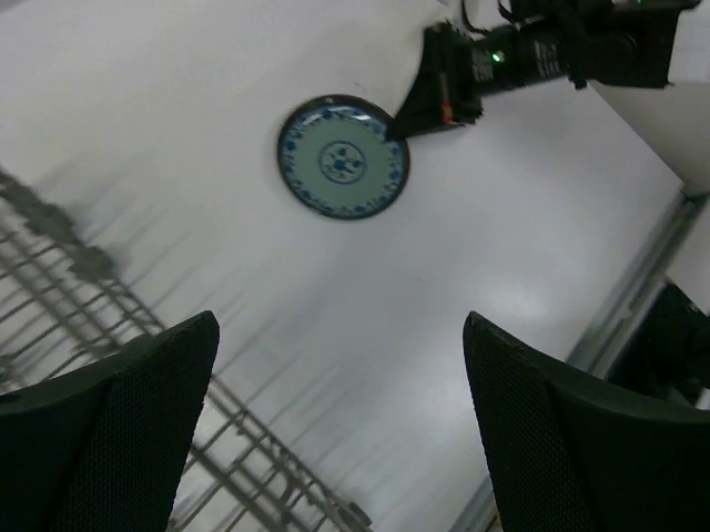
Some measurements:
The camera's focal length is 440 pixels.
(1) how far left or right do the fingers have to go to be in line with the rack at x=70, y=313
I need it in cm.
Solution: Probably 25.2 centimetres to the left.
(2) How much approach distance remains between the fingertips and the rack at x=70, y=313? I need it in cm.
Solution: About 13.3 centimetres, forward only.
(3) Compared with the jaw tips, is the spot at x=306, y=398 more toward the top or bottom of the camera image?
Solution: The spot at x=306, y=398 is nearer the bottom of the camera image than the jaw tips.
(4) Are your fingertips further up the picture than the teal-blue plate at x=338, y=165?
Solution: No.
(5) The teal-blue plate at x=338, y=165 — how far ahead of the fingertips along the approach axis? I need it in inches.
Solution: 12.6 inches more.
